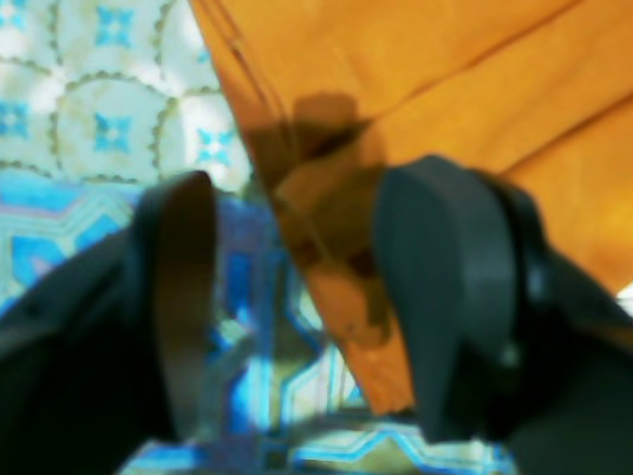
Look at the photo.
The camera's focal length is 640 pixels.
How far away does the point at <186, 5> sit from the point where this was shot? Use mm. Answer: 174 mm
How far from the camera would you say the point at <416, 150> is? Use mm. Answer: 177 mm
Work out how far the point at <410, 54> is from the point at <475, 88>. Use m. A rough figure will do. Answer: 0.02 m
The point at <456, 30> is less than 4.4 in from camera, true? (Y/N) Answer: N
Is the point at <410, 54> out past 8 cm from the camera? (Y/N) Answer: Y
